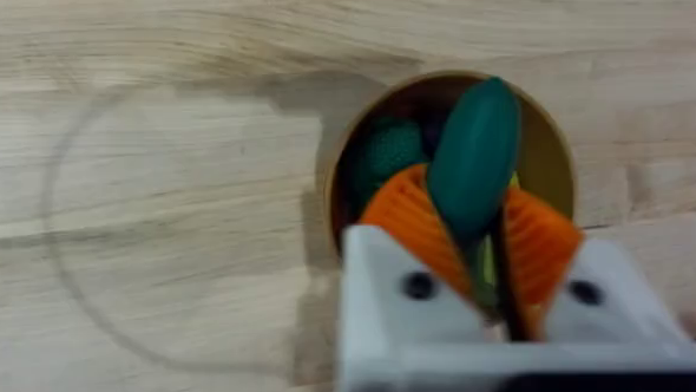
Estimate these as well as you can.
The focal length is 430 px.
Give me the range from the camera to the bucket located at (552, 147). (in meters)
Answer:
The bucket located at (552, 147) sits about 0.272 meters away.
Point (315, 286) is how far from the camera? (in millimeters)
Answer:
Point (315, 286) sits about 313 millimeters away.
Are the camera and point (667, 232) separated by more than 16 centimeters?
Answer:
Yes.
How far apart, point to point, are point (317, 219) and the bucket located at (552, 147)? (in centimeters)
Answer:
Approximately 16.5 centimeters.
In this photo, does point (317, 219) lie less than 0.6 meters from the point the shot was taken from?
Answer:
Yes.
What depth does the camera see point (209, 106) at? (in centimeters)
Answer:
Around 30.9 centimeters.
